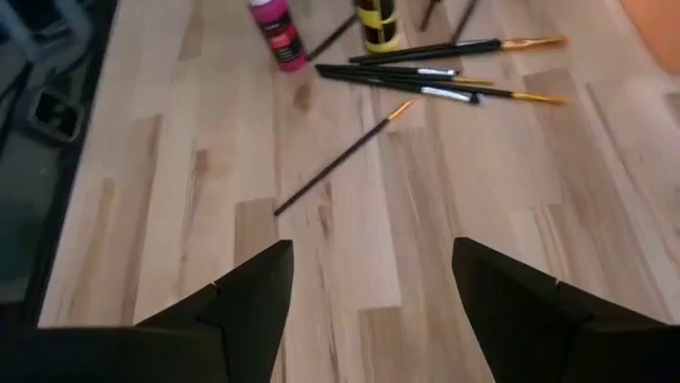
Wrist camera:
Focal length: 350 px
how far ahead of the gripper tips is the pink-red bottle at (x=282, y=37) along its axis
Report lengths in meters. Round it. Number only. 0.25
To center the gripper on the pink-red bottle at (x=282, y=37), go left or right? left
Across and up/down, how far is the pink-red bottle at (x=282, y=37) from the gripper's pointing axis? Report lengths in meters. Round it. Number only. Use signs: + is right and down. [-0.07, -0.08]
